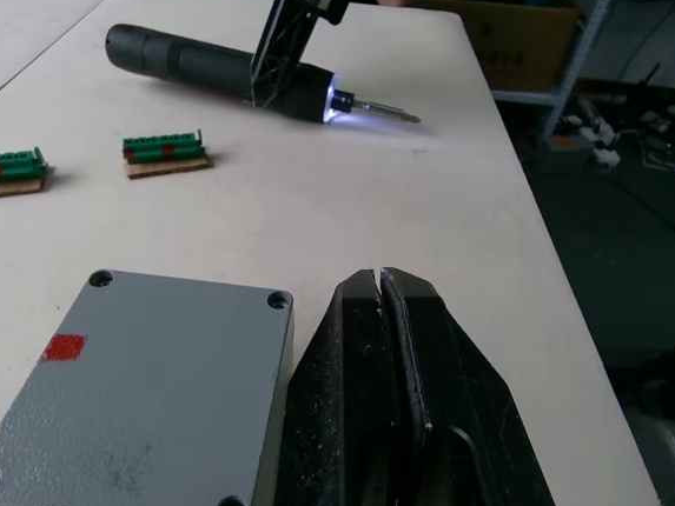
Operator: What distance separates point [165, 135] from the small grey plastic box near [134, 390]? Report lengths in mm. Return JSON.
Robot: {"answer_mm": 200}
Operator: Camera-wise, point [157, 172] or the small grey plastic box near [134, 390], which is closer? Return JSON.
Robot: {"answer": "small grey plastic box near [134, 390]"}
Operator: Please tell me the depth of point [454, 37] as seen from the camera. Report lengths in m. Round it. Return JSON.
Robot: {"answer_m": 0.48}
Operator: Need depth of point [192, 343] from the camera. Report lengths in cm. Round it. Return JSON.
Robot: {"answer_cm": 14}
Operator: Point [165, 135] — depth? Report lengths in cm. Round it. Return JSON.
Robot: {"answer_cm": 29}
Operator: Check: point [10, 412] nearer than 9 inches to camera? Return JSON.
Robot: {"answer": true}
